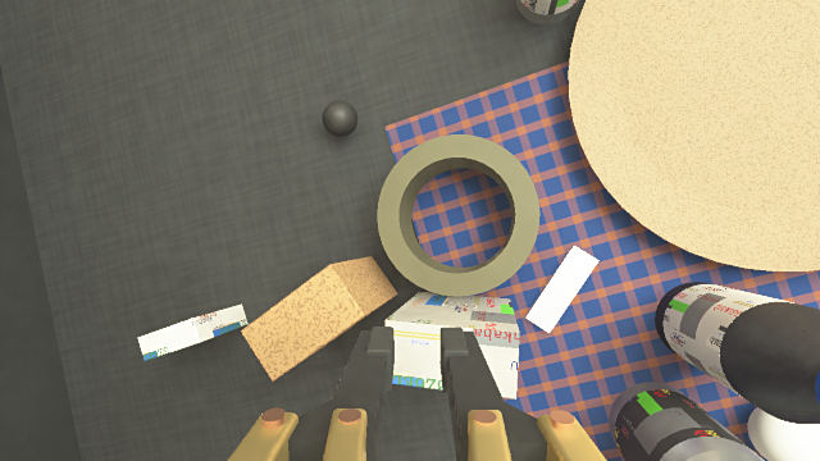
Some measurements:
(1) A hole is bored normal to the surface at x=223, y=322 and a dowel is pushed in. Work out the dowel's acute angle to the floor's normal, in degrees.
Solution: About 90 degrees.
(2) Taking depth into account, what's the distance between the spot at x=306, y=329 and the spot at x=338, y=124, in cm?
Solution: About 15 cm.
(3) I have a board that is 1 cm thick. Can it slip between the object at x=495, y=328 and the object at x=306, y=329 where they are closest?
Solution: Yep.
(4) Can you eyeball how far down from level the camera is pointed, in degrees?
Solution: About 79 degrees.
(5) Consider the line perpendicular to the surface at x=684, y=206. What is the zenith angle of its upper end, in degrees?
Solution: About 19 degrees.
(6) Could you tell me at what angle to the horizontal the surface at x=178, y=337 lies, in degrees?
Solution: About 0 degrees.
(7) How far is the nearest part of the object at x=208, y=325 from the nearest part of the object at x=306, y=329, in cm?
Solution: About 5 cm.
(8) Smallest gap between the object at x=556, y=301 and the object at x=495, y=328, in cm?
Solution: About 1 cm.
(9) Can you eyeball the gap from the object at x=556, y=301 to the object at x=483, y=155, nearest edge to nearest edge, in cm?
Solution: About 3 cm.
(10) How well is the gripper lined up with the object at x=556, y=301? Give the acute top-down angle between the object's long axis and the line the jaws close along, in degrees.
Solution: About 58 degrees.
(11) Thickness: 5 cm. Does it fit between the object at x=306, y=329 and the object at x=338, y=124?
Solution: Yep.
